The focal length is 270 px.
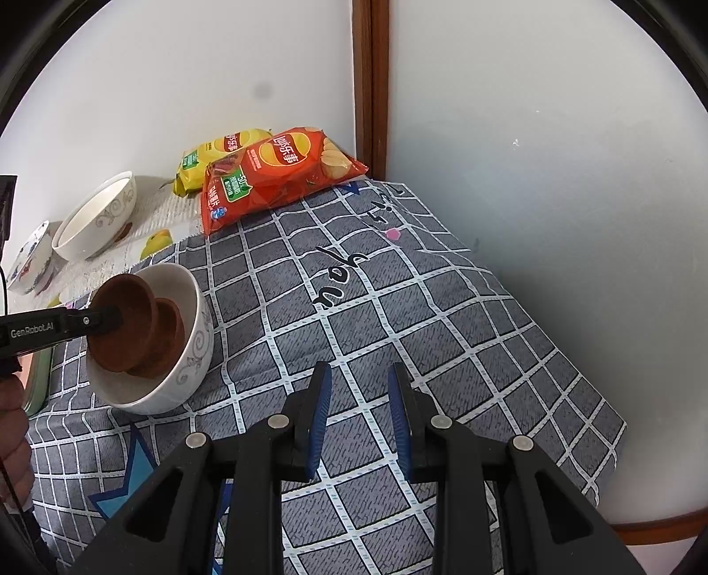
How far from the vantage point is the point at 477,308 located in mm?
213

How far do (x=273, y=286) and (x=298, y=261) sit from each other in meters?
0.04

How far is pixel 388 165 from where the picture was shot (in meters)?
0.52

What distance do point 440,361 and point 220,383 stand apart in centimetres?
16.5

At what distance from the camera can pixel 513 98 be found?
19.8 cm

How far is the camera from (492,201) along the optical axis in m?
0.31

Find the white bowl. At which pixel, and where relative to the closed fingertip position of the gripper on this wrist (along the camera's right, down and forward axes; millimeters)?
[195,350], offset (-104, -6, 18)

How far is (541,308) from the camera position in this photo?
286 mm

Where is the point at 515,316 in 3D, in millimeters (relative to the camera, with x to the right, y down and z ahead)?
(159, 15, 246)

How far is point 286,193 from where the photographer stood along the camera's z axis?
287 millimetres

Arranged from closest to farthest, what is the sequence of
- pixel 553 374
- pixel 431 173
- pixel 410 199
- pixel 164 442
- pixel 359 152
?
pixel 164 442 → pixel 553 374 → pixel 410 199 → pixel 431 173 → pixel 359 152

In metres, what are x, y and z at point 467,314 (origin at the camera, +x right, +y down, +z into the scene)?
(0.088, 0.010, 0.209)

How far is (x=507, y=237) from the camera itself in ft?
1.01

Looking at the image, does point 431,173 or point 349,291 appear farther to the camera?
point 431,173

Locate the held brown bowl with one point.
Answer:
(124,330)

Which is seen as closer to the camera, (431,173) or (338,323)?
(338,323)

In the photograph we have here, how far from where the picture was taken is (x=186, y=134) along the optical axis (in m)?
0.36

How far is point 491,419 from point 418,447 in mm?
119

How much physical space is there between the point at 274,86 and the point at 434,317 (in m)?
0.48
